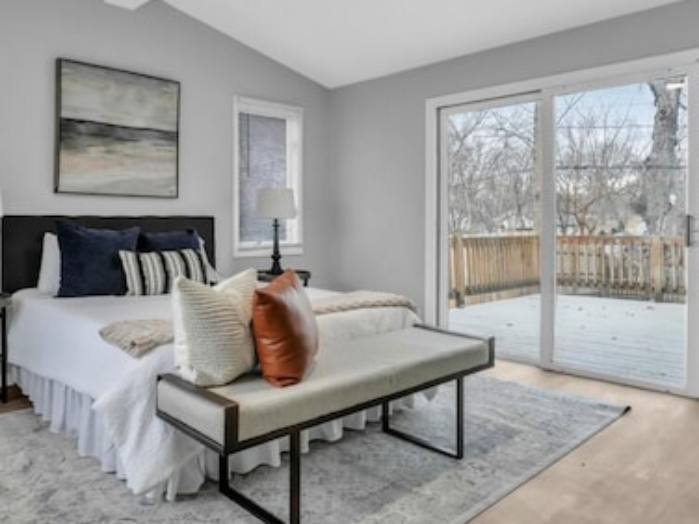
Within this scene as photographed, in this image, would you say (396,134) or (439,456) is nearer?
(439,456)

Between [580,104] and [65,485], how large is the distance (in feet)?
12.9

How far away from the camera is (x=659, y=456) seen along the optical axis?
2.98 meters

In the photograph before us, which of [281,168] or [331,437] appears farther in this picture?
[281,168]

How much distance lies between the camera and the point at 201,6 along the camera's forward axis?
4570mm

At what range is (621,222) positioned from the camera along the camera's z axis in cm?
412

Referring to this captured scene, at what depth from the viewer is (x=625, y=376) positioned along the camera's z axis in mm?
4143

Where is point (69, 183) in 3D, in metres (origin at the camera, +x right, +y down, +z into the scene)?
(-2.03, -0.58, 4.13)

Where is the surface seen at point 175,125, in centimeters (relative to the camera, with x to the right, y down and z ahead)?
(-144, -114, 467)

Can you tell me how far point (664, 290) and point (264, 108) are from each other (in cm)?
359

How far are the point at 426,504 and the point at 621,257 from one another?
2.52 metres

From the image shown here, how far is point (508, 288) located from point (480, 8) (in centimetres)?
219

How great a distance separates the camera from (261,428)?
82.4 inches

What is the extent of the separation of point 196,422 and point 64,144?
2.84 metres

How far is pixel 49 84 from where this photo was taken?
3.96 metres

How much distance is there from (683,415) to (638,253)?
41.9 inches

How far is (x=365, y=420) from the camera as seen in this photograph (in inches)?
128

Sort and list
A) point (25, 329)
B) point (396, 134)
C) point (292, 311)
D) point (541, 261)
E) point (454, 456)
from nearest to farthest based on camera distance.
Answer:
point (292, 311) < point (454, 456) < point (25, 329) < point (541, 261) < point (396, 134)

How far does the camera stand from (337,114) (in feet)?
19.4

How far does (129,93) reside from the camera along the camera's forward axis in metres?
4.37

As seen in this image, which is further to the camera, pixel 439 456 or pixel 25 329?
pixel 25 329

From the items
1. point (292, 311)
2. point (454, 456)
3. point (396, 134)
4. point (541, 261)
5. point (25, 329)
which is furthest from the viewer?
point (396, 134)

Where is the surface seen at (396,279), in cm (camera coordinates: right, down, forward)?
(43, 14, 551)
